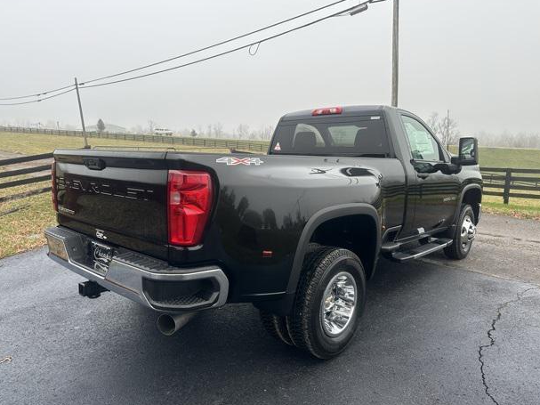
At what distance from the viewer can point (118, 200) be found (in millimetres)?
2480

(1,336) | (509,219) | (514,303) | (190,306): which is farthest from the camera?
(509,219)

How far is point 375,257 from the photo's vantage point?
3.28m

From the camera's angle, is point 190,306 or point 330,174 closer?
point 190,306

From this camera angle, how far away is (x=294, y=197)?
2.48 m

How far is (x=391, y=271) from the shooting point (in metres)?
4.91

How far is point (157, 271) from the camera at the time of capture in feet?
6.86

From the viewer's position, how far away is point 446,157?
4810mm

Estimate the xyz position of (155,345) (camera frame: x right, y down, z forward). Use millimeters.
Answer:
(-954, 1190, 3054)

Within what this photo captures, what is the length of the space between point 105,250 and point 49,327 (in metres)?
1.35

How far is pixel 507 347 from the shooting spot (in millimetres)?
3035

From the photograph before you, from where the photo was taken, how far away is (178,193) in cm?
209

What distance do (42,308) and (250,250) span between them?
277 cm

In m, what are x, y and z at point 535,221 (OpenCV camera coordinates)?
(6.31, 0.44, 8.80)

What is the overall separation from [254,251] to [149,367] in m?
1.30

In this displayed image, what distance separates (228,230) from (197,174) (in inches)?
15.1

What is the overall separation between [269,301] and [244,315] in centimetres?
123

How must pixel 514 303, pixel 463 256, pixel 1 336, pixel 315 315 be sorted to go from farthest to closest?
pixel 463 256 > pixel 514 303 > pixel 1 336 > pixel 315 315

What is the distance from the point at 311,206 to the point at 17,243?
231 inches

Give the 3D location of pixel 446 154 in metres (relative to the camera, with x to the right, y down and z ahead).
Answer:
(2.31, -0.63, 4.85)

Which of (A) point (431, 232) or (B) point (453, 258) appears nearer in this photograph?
(A) point (431, 232)

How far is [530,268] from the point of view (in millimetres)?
5121

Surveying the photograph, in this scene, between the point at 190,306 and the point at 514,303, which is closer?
the point at 190,306
